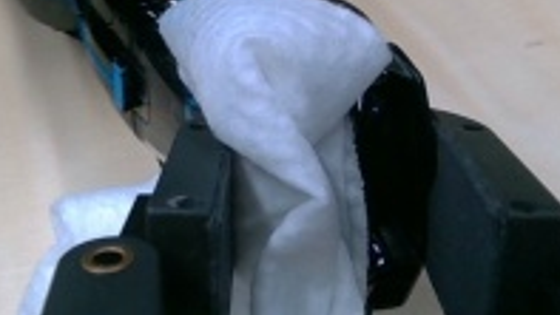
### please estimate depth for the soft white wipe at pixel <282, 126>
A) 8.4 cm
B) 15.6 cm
A

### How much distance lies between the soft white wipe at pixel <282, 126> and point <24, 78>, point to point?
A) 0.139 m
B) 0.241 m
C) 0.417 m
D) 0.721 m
A

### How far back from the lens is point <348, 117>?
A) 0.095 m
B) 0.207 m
A

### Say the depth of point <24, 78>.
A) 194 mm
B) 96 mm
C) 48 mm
A

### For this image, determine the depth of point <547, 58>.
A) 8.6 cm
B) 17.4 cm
B

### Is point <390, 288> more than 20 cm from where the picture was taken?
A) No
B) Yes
A

